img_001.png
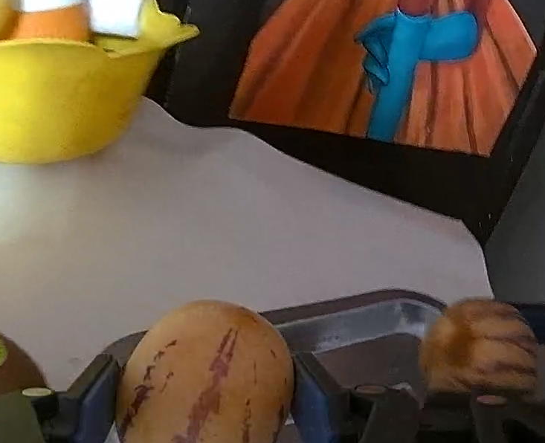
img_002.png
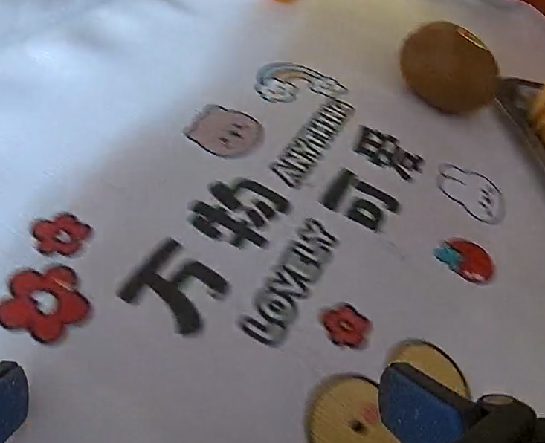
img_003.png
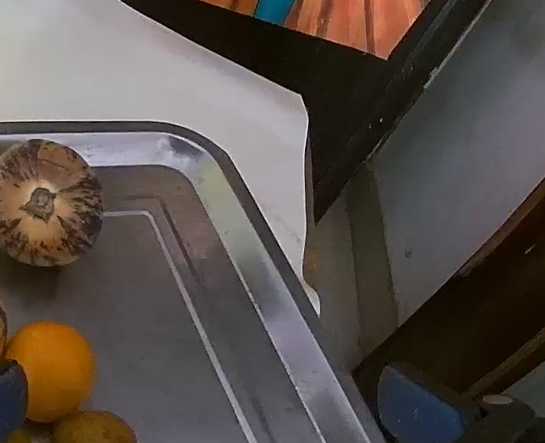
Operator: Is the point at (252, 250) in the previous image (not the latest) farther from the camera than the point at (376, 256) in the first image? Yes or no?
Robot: no
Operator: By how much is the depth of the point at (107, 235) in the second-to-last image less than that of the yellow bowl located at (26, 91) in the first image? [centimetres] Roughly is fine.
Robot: 8
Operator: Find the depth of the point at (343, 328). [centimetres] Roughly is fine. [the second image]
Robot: 20
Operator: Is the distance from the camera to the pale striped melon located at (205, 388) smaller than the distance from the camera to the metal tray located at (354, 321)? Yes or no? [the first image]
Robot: yes
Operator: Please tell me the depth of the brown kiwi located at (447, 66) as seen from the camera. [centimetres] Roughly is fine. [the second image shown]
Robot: 30
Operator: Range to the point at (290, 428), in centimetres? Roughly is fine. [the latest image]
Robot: 22
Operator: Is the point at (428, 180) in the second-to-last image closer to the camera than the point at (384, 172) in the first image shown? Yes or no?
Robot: yes
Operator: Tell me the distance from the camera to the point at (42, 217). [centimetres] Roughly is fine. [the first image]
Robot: 29
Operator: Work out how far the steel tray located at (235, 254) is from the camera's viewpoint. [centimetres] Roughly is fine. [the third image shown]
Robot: 27
